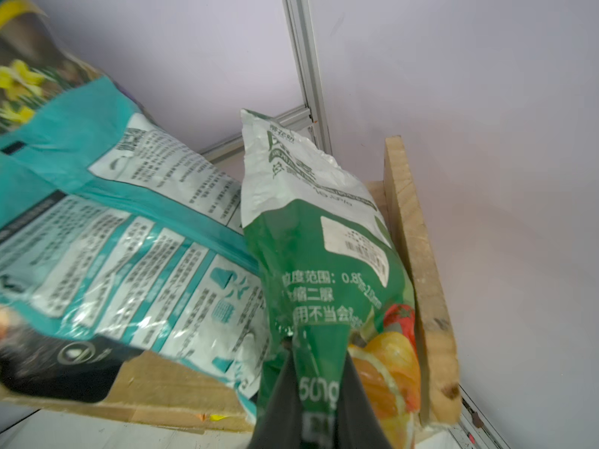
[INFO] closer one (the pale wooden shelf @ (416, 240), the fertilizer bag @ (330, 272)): the fertilizer bag
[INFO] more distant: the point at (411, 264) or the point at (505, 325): the point at (505, 325)
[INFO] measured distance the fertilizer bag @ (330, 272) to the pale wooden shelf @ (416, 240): 82 millimeters
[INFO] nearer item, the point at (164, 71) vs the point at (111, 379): the point at (111, 379)
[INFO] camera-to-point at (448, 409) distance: 116 millimeters
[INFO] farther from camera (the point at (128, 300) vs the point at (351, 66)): the point at (351, 66)
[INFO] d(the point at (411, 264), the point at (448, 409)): 66 millimeters
